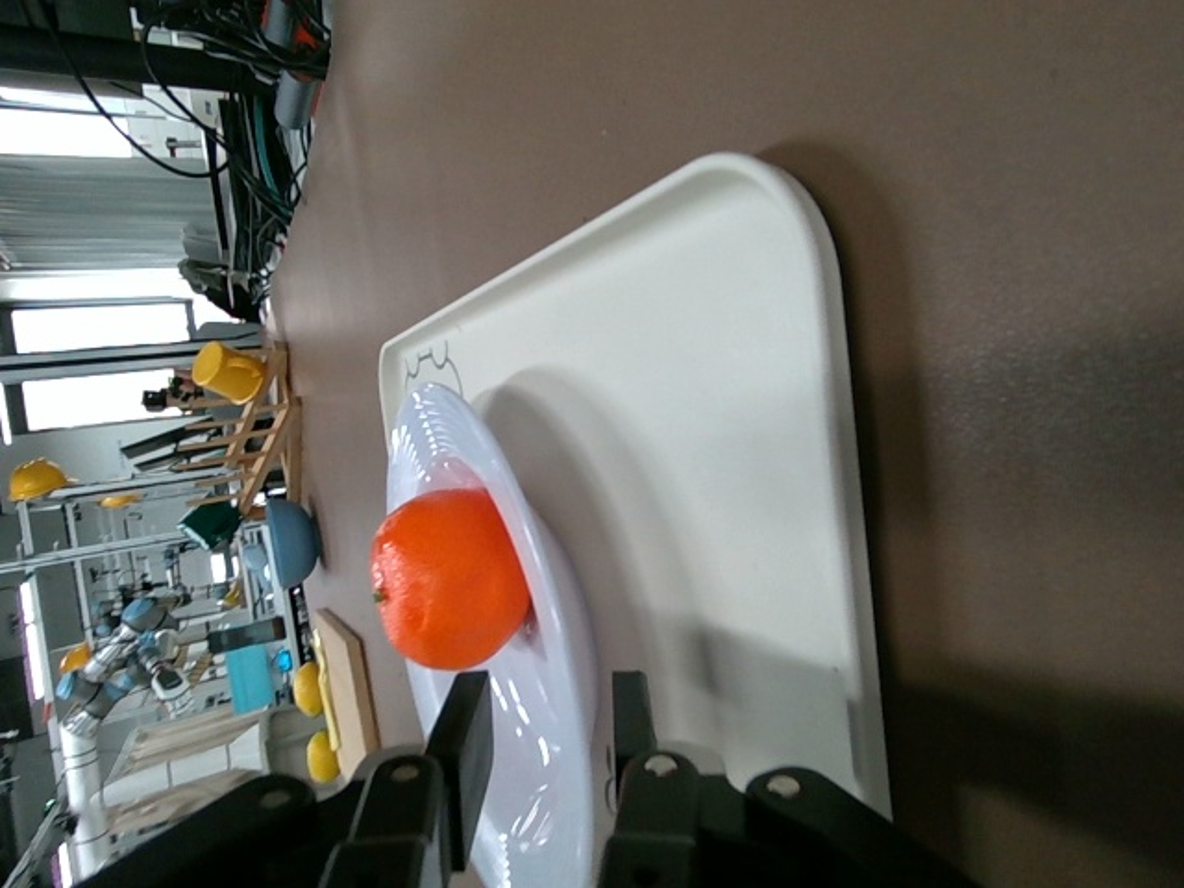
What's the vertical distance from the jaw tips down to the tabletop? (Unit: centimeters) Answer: 5.9
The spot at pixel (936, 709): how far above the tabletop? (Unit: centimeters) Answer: 0.0
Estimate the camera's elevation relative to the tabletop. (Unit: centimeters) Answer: 11.9
